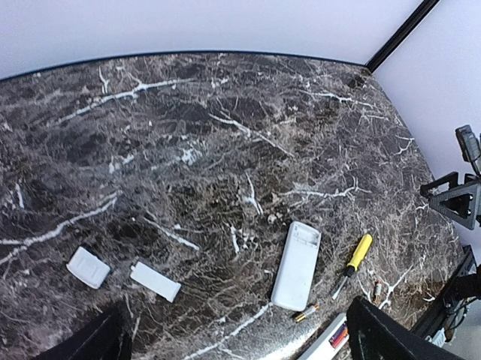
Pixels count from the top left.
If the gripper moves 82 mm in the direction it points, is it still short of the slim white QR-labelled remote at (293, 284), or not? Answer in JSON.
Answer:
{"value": true}
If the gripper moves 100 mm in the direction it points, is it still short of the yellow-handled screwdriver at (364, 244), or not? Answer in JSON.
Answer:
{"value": true}
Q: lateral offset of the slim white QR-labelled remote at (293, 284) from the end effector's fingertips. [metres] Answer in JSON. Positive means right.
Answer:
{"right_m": 0.080}
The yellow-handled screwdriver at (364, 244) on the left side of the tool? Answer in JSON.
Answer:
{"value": false}
